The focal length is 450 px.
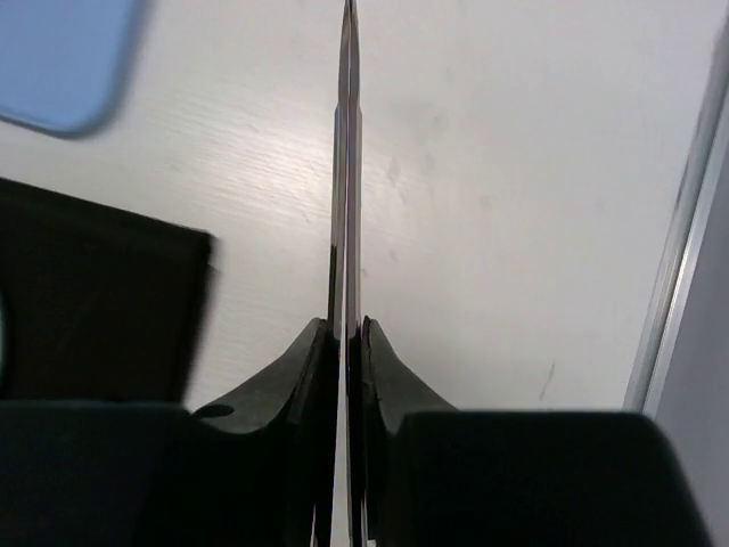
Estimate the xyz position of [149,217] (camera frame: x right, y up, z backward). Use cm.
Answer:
(-14.7, 4.3, -30.2)

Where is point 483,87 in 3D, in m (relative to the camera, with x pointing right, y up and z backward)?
(0.082, 0.133, -0.306)

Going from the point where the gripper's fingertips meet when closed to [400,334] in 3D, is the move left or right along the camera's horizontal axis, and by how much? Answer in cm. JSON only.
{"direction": "right", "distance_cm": 3.1}

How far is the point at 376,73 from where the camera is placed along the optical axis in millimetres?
304

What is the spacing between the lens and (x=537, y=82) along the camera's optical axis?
12.06 inches

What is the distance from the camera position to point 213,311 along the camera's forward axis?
30.3cm

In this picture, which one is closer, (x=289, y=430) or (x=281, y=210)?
(x=289, y=430)

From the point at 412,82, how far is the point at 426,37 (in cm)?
3.3

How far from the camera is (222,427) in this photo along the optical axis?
6.2 cm

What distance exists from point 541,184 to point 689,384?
17.4 cm

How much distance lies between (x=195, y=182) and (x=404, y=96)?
15.5 cm

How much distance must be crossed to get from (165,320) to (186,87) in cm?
15.8

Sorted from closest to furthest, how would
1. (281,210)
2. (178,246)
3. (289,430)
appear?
(289,430) < (178,246) < (281,210)

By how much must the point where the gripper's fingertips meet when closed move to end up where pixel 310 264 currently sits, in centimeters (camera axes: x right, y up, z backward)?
(-3.1, 2.7, -15.6)

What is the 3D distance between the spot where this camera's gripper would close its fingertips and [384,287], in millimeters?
159

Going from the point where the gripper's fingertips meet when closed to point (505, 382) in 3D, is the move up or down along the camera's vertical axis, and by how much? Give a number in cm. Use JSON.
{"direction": "down", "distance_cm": 5.4}

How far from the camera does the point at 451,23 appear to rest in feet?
0.999

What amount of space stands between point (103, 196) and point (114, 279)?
0.061 metres

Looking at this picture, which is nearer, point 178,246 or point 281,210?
point 178,246

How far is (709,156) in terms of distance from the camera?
12.49 inches

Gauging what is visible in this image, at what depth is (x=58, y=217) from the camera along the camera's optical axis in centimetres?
28.6

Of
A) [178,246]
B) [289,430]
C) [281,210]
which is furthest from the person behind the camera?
[281,210]

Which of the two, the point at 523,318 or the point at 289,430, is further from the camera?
the point at 523,318

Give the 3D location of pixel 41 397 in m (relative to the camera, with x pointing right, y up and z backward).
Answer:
(-0.214, -0.077, -0.291)

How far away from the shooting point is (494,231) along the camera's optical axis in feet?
1.008

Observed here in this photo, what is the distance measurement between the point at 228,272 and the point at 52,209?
0.388 ft

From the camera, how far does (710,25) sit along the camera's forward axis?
308mm
